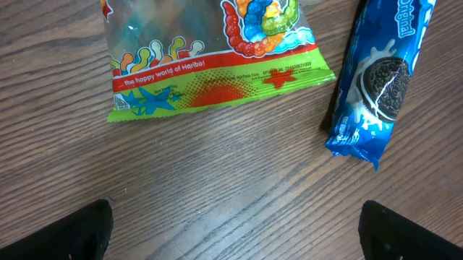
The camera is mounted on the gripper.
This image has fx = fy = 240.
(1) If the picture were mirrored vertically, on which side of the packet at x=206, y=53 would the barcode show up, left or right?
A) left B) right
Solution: A) left
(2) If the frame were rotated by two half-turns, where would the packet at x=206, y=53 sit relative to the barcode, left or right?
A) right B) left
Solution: A) right
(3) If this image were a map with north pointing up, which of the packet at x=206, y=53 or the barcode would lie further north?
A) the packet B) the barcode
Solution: A) the packet
